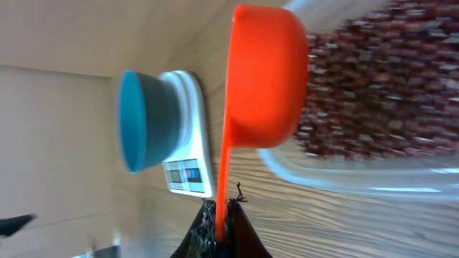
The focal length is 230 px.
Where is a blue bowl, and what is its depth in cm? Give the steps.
Location: (148, 112)
Endpoints: (149, 76), (149, 167)
Apparent span = 167 − 76 = 91 px
Real span ≈ 13.6 cm
Distance = focal length × real span / apparent span = 230 × 13.6 / 91 = 34.4 cm
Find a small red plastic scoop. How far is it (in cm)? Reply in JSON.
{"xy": [267, 72], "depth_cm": 8.5}
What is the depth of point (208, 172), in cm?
35.6
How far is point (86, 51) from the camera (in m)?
0.786
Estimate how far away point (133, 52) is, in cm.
74.9
